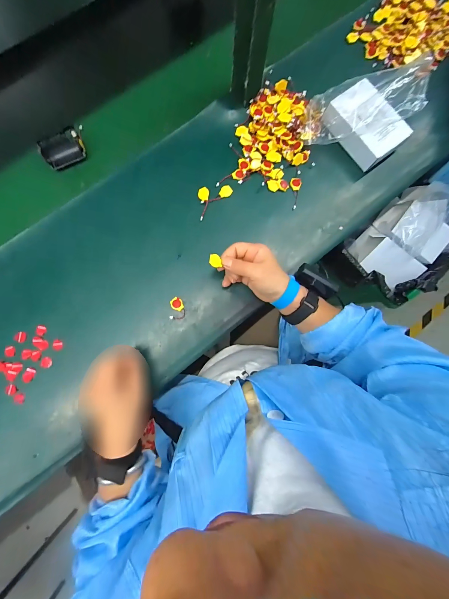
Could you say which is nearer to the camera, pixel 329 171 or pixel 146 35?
pixel 329 171

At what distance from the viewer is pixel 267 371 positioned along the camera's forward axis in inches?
14.60

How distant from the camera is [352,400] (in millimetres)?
273

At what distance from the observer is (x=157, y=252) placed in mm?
442

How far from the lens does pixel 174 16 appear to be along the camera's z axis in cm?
48.8

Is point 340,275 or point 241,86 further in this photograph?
point 340,275

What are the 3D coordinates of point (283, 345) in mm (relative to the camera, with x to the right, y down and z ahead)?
(124, 95, 524)

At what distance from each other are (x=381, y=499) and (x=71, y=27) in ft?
2.904

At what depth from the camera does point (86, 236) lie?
41.5 centimetres

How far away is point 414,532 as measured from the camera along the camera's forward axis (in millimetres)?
161

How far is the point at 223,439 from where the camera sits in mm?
283

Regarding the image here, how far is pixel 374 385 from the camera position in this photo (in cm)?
30.6

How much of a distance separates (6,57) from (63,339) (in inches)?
22.74

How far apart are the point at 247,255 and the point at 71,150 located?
381 mm

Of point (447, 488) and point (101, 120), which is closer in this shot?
point (447, 488)

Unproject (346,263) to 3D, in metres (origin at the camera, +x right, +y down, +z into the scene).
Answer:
(0.310, -0.092, 0.635)

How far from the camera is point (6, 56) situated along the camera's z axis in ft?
1.639

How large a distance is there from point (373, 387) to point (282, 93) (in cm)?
54.7

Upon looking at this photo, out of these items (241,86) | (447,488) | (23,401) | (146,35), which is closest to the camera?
(447,488)

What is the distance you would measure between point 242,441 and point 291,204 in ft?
1.306

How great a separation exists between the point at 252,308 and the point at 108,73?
63.9cm

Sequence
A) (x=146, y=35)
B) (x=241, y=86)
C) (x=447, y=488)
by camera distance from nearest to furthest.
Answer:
(x=447, y=488)
(x=241, y=86)
(x=146, y=35)

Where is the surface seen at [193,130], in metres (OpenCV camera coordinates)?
(-0.058, -0.321, 0.476)
